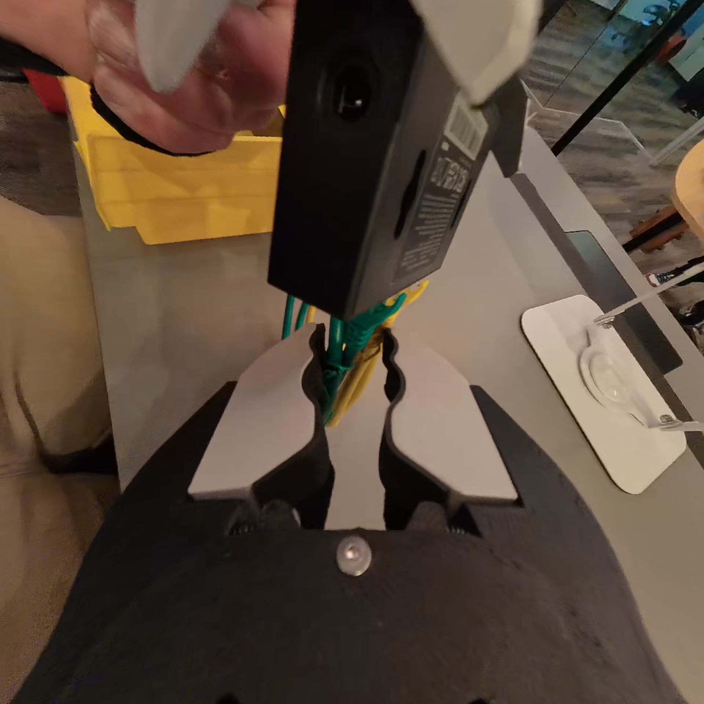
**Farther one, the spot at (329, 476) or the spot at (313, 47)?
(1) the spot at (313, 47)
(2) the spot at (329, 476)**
2

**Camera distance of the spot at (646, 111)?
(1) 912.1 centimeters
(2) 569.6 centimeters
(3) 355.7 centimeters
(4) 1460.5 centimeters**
3

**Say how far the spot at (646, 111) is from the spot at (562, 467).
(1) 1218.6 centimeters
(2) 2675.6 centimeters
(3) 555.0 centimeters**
3

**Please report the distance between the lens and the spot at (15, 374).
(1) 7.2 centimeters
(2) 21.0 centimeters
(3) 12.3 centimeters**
2

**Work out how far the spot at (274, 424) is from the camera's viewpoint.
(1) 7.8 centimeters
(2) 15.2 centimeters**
1

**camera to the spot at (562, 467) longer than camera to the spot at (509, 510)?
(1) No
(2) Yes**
2

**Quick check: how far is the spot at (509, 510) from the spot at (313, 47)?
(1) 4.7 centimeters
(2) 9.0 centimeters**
2

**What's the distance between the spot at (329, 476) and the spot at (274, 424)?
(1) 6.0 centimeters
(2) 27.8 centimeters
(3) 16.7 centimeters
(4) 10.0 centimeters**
3

